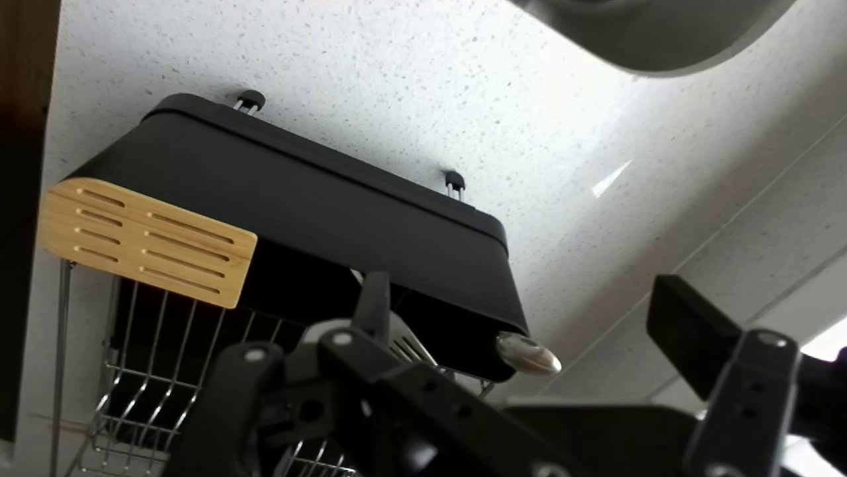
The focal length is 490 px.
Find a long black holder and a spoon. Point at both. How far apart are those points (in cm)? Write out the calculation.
Long black holder: at (298, 185), depth ~ 33.2 cm
Spoon: at (526, 352), depth ~ 32.7 cm
Gap in the image plane ~ 19.2 cm
Depth gap = 33.2 - 32.7 = 0.5 cm
Straight-line distance = sqrt(gap in the image plane**2 + depth gap**2) = sqrt(19.2**2 + 0.5**2) = 19.2 cm
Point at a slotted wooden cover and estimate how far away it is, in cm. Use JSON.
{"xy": [146, 241], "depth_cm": 27.3}
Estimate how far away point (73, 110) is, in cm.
42.2
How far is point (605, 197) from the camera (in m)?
0.49
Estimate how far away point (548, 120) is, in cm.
43.9
